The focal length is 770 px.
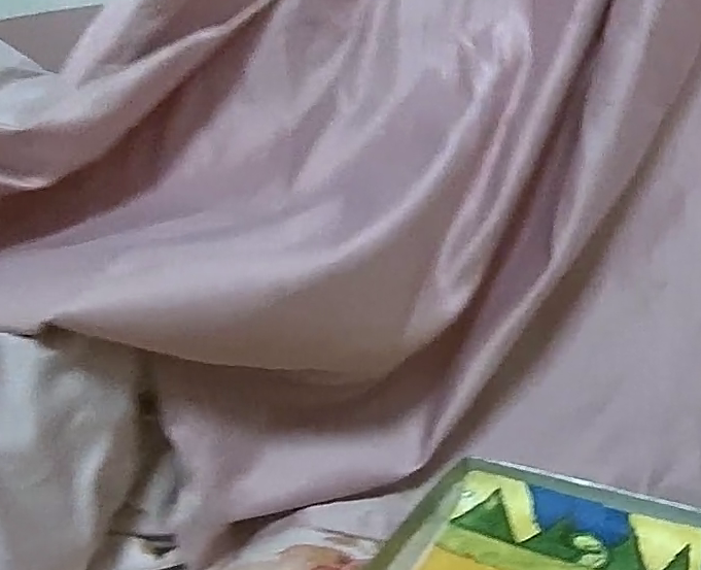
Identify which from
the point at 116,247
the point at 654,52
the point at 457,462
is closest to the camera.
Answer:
the point at 116,247

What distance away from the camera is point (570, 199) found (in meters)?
0.462

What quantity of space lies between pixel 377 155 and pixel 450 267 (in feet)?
0.280

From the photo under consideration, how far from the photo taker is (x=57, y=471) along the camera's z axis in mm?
376

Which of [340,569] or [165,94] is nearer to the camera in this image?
[340,569]

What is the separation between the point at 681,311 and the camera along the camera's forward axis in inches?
21.56

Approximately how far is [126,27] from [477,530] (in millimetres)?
402

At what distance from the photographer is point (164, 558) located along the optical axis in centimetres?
46.3

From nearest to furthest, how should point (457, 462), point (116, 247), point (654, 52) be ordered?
point (116, 247), point (654, 52), point (457, 462)

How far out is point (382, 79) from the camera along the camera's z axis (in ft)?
1.670

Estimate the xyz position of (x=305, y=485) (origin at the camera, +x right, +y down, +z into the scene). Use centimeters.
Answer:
(-3.1, 12.6, 48.3)

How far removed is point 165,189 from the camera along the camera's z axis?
0.540 metres

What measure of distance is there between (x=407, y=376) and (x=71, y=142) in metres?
0.274

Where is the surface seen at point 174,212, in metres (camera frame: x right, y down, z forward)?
(-0.121, -0.051, 0.518)

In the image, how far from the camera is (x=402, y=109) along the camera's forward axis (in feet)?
1.637

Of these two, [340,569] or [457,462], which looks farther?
[457,462]

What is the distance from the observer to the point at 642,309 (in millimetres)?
561

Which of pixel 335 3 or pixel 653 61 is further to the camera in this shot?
pixel 335 3

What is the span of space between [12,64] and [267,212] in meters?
0.437

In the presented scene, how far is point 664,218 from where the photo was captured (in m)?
0.559

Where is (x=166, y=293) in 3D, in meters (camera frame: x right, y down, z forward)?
(-0.094, 0.002, 0.383)

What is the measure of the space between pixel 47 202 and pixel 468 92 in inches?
11.67

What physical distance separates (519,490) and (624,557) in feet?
0.281
